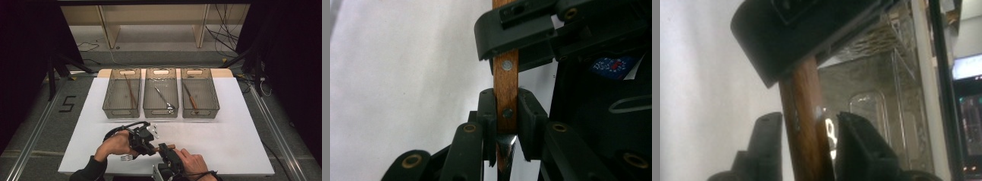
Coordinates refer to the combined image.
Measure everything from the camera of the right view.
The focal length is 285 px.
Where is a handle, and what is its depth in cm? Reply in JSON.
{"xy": [811, 175], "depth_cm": 7.8}
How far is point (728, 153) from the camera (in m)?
0.16
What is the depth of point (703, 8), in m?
0.16
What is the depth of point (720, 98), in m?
0.16
